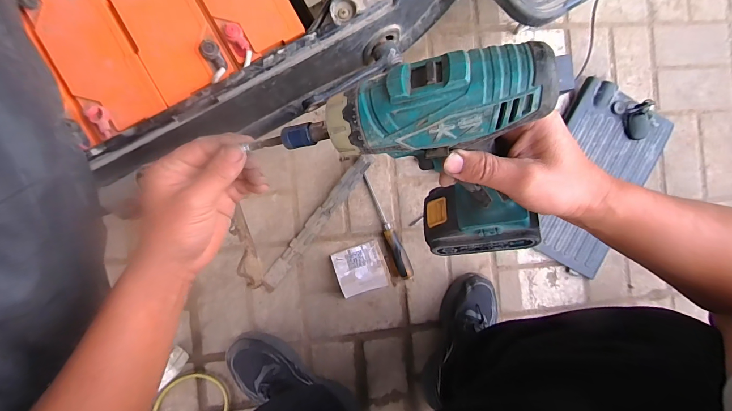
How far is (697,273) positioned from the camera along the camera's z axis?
284mm

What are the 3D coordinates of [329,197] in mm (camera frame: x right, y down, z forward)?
(-70, -15, 650)

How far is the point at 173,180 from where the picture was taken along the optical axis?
0.272 m

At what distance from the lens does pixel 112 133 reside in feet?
1.085

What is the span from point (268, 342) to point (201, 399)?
167mm

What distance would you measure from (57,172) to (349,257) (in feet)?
1.494

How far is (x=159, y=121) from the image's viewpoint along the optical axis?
325 mm

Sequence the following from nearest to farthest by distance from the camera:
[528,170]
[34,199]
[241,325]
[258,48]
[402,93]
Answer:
[402,93] → [528,170] → [34,199] → [258,48] → [241,325]

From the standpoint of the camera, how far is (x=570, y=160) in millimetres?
237

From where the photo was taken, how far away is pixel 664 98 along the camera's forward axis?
740 mm

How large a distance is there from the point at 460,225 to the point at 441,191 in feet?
0.171

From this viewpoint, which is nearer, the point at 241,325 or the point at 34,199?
the point at 34,199

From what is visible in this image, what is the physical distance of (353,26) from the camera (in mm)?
337

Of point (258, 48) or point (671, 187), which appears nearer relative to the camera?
point (258, 48)

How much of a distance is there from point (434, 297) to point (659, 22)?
0.758m

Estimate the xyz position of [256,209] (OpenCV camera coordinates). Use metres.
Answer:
(-0.208, 0.008, 0.646)

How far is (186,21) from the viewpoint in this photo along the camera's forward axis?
1.082 feet

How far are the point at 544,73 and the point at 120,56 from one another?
370 millimetres

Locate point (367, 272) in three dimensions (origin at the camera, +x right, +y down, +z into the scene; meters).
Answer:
(0.004, 0.127, 0.645)

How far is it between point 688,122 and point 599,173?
74.9 centimetres

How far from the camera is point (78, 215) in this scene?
0.979ft

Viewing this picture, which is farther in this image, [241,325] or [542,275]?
[542,275]

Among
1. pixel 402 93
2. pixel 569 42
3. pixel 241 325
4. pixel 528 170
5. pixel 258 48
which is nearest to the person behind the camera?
pixel 402 93
